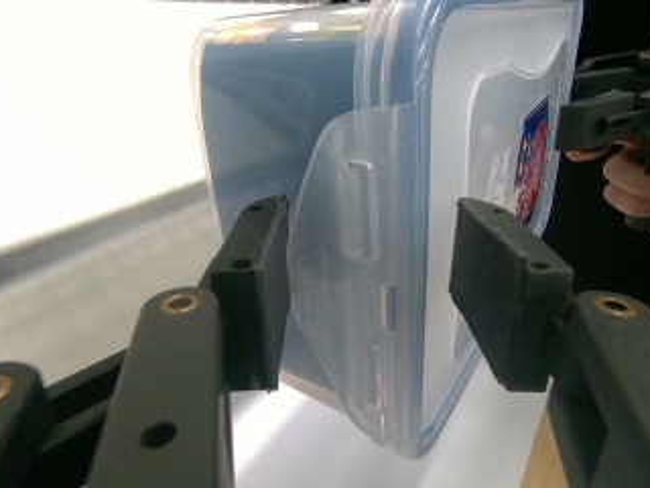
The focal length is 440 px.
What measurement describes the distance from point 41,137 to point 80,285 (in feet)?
0.583

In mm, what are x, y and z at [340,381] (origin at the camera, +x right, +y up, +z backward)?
(6, -51, -164)

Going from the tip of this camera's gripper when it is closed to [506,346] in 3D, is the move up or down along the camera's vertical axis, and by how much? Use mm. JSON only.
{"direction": "down", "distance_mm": 19}

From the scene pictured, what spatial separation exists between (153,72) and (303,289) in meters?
0.444

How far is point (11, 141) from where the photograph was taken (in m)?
0.403

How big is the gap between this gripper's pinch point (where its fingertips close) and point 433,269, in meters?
0.037

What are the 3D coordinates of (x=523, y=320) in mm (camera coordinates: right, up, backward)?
(38, -15, -84)

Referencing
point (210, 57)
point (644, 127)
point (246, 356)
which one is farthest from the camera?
point (644, 127)

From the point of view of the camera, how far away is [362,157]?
11.7 cm

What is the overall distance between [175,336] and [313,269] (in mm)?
84

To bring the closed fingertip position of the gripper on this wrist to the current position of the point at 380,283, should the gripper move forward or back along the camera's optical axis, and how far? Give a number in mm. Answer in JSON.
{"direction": "forward", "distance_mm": 22}

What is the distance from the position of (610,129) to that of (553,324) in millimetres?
175

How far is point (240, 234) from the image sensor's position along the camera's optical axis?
3.90 inches

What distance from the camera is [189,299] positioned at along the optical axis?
8.0cm

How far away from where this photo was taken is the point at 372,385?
15.7 cm

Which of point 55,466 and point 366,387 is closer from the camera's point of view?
point 55,466

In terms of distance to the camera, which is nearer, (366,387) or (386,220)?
(386,220)

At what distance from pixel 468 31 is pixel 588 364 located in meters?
0.101

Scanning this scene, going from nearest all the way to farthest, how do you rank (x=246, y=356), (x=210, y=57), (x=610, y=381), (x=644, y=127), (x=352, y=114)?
(x=610, y=381) < (x=246, y=356) < (x=352, y=114) < (x=210, y=57) < (x=644, y=127)

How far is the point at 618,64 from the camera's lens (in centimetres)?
26.8

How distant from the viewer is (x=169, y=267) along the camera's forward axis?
37.2cm

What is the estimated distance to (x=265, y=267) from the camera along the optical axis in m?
0.089

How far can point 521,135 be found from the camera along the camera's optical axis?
0.657 feet

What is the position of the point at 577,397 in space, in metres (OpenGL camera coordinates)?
(0.044, -0.027, -0.074)

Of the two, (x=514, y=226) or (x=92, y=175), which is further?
(x=92, y=175)

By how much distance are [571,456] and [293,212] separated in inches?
4.06

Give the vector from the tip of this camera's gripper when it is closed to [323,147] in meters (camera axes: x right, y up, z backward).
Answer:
(-0.015, 0.029, -0.013)
